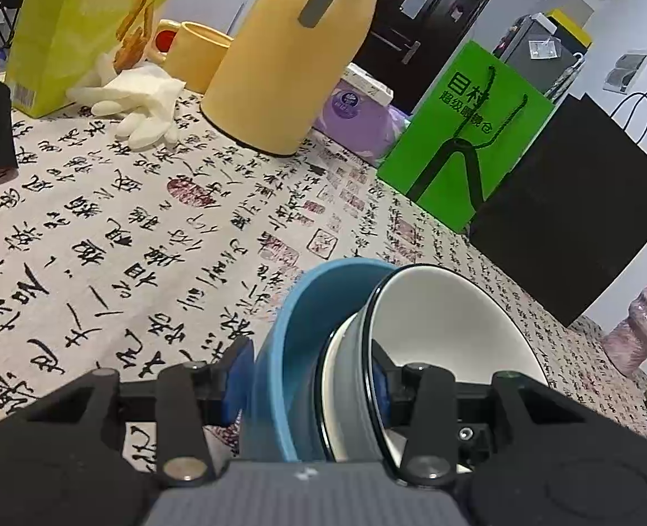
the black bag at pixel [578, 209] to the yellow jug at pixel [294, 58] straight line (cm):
52.4
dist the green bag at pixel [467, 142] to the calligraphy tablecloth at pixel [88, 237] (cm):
57.3
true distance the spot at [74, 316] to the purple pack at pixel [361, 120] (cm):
57.6
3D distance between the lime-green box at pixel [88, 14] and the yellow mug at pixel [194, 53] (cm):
24.4
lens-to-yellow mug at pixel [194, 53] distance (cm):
50.7
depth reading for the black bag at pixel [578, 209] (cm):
61.4
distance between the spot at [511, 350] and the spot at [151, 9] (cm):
48.5
